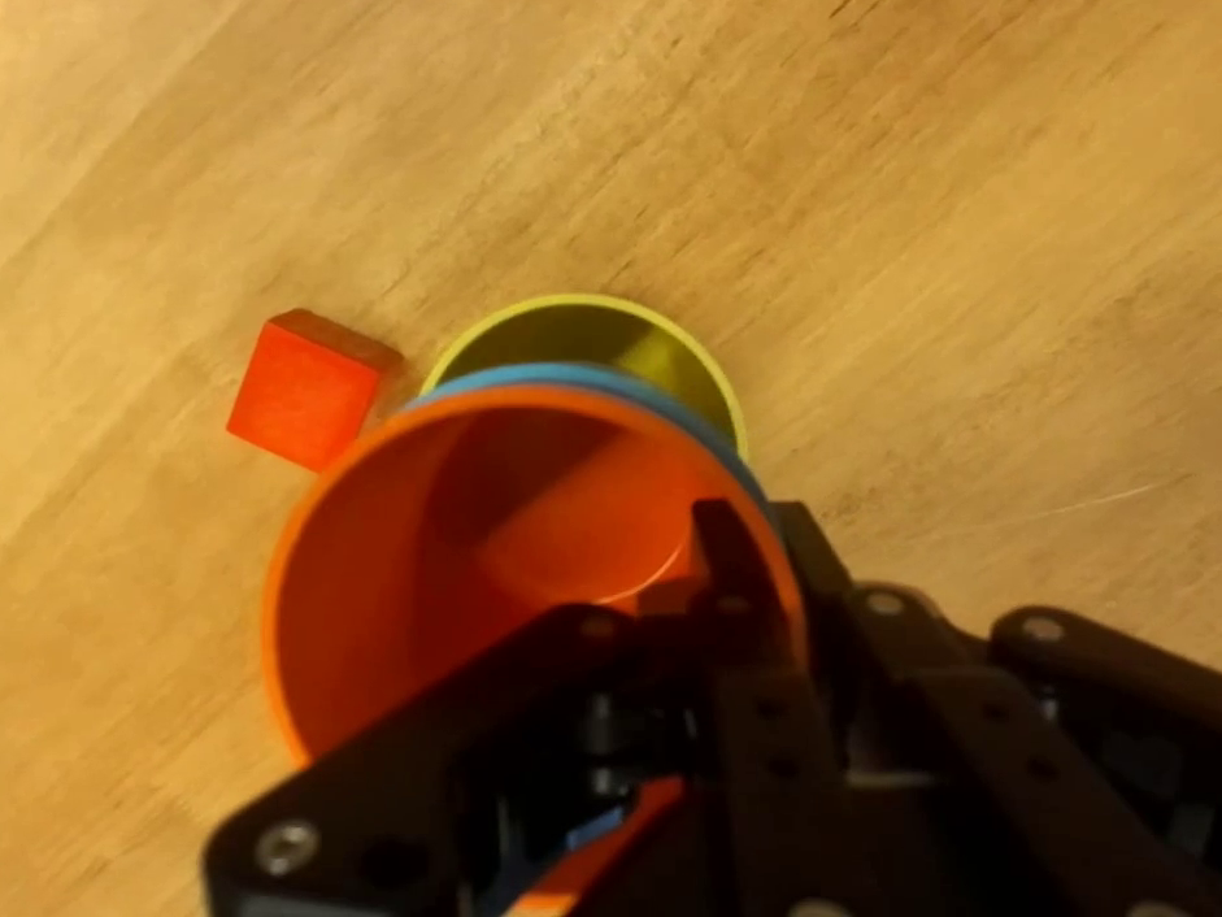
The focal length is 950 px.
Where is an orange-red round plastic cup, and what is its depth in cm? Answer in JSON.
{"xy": [504, 509], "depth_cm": 22.4}
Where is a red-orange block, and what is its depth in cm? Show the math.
Pixel: (320, 366)
Opposite edges: (282, 456), (340, 326)
Apparent size = sqrt((340 - 282)^2 + (456 - 326)^2) = 142 px
Real size: about 4.2 cm
Distance = focal length * real size / apparent size = 950 * 4.2 / 142 = 28.1 cm
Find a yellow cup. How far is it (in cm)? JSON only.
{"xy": [568, 327], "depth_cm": 27.6}
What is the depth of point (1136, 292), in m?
0.280
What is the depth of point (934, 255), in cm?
28.1
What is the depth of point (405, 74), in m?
0.278
